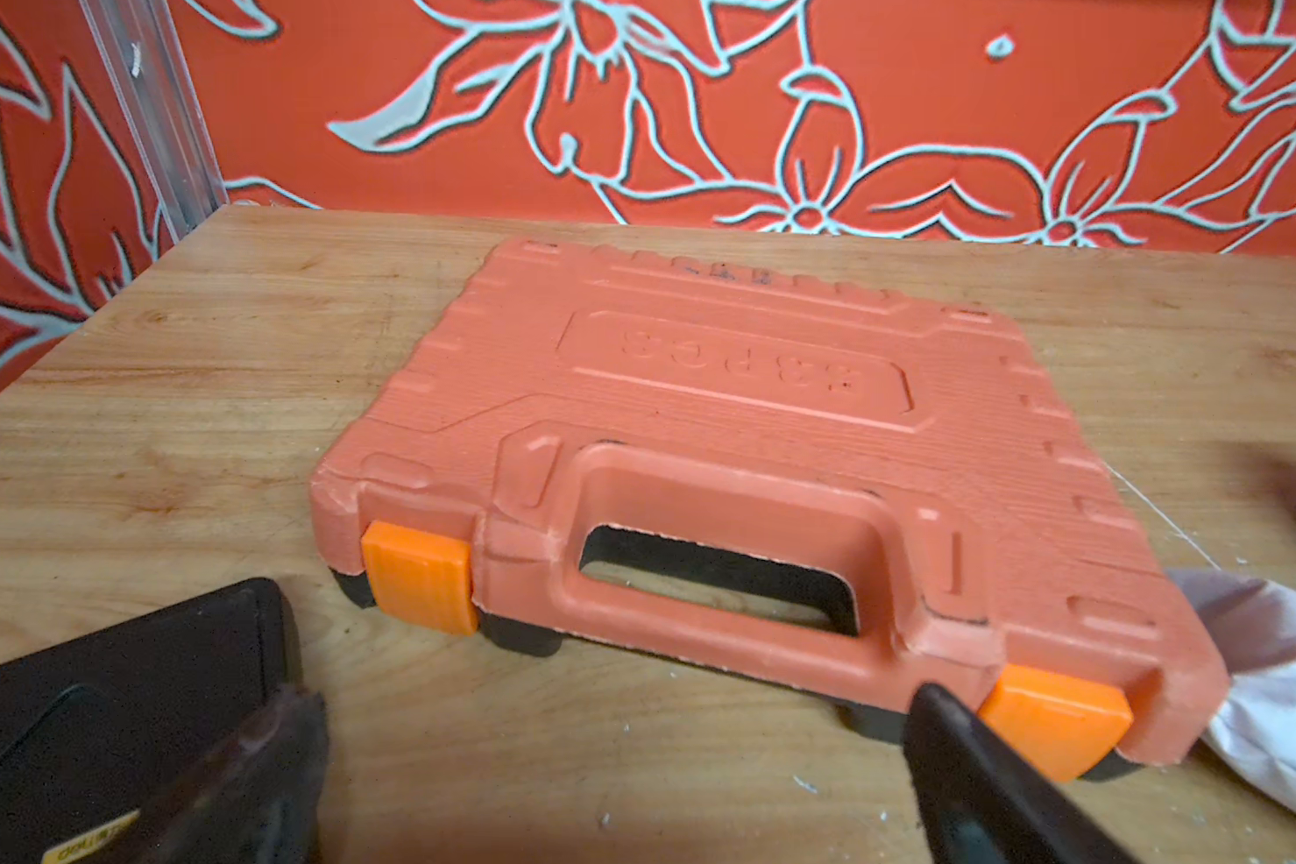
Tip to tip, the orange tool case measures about 258 mm.
